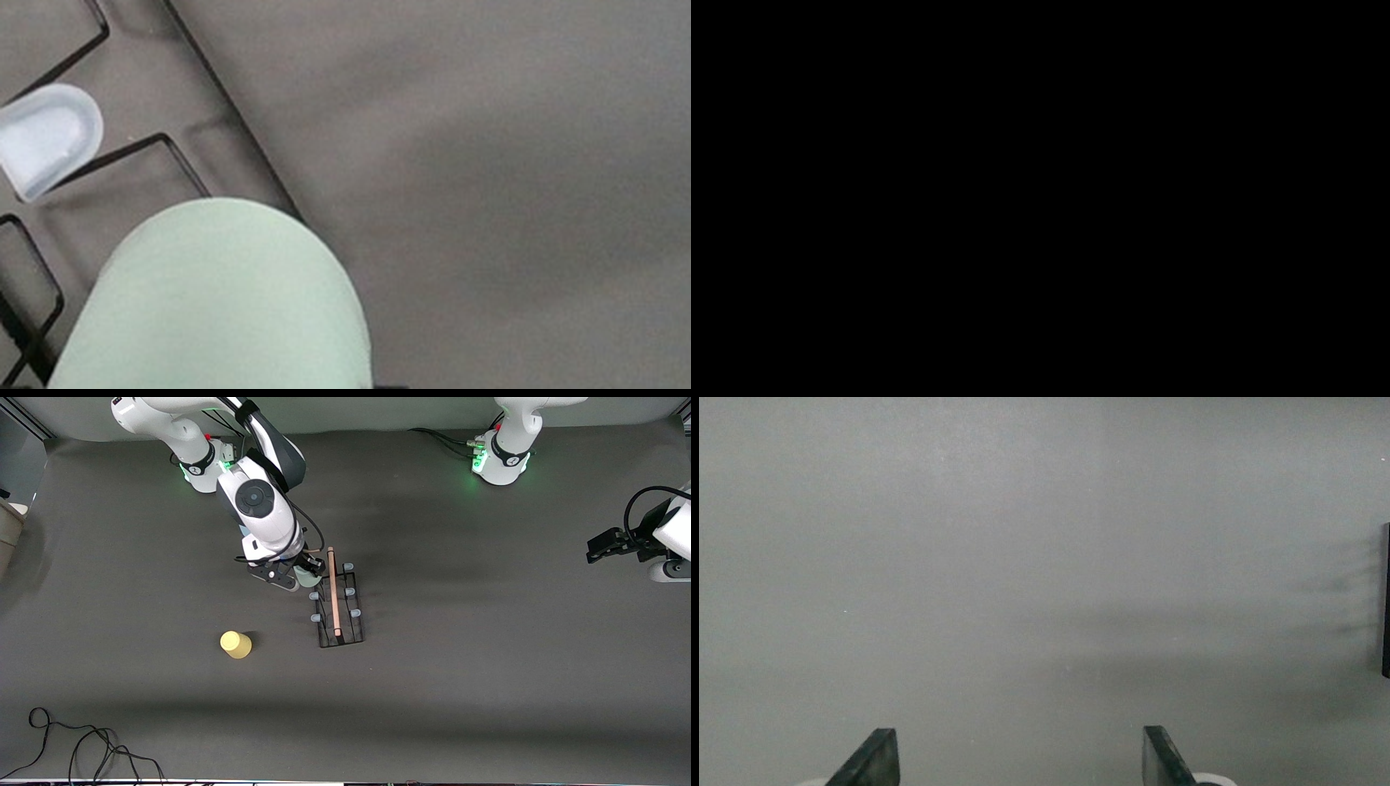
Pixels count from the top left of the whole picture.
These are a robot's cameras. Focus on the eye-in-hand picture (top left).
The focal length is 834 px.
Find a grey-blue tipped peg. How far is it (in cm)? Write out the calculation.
Pixel: (42, 143)
Edges: (0, 165), (96, 104)
Apparent span = sqrt((96 - 0)**2 + (165 - 104)**2) = 114 px
True span ~ 2.7 cm
Depth = focal length * true span / apparent span = 834 * 2.7 / 114 = 19.8 cm
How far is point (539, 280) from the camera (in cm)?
34.6
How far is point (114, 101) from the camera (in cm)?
33.6
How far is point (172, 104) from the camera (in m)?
0.34
